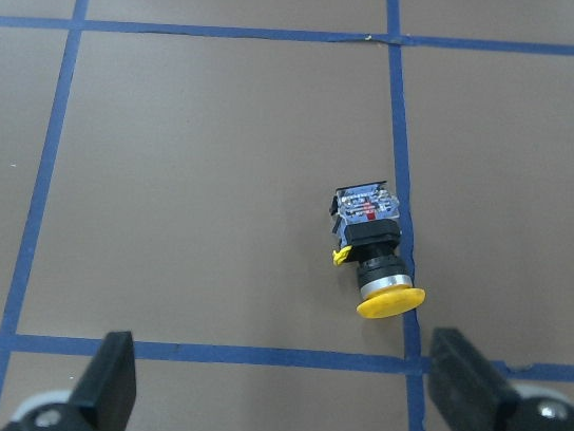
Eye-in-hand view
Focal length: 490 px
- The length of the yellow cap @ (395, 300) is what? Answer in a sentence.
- End to end, the yellow cap @ (395, 300) spans about 38 millimeters.
